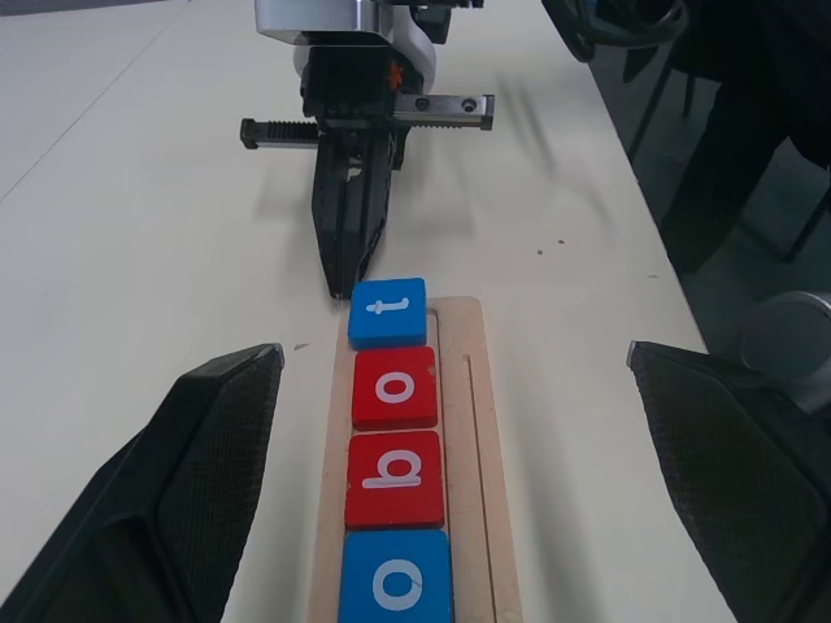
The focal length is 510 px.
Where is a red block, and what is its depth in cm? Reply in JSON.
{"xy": [394, 474], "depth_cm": 15.3}
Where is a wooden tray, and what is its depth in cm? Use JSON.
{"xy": [486, 589], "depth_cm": 14.0}
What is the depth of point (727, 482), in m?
0.073
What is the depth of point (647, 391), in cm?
9.7
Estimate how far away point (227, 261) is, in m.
0.257
